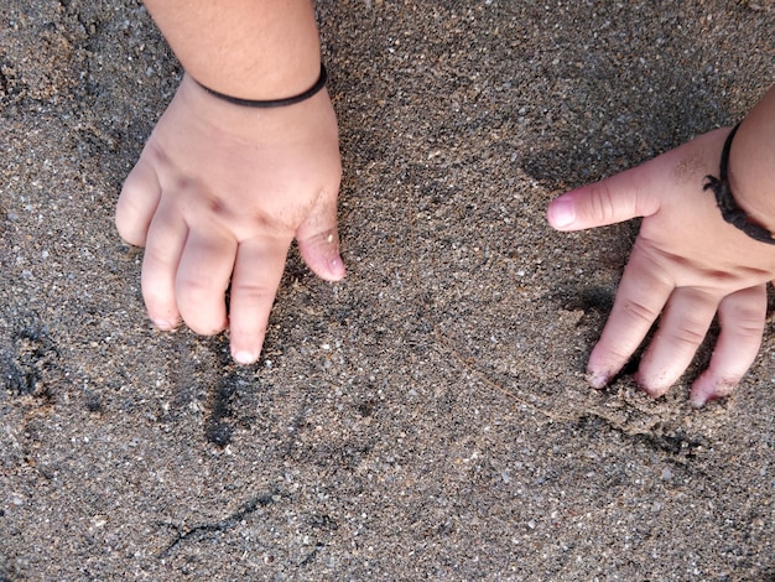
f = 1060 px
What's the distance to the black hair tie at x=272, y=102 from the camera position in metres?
0.357 m
